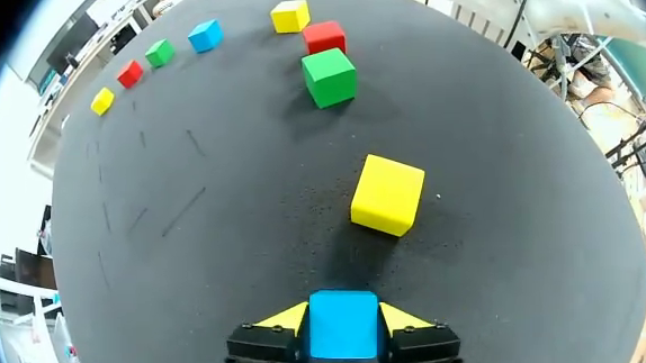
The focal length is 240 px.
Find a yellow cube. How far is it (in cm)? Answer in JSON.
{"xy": [387, 194], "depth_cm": 10.9}
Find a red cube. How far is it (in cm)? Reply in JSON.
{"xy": [323, 36], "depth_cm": 14.7}
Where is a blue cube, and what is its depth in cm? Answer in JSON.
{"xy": [343, 324], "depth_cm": 9.9}
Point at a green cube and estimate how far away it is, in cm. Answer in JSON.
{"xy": [329, 76], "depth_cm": 13.4}
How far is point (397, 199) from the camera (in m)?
0.108
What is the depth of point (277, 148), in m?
0.154
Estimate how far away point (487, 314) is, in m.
0.118
